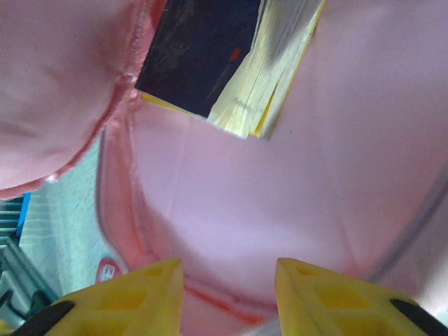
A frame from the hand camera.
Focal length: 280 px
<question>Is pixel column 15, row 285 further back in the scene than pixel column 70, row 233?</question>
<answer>Yes.</answer>
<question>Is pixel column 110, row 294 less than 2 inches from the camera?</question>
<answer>No.</answer>
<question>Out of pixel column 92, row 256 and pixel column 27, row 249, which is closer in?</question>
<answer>Pixel column 92, row 256.</answer>
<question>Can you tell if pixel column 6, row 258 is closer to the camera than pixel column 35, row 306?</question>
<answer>No.</answer>
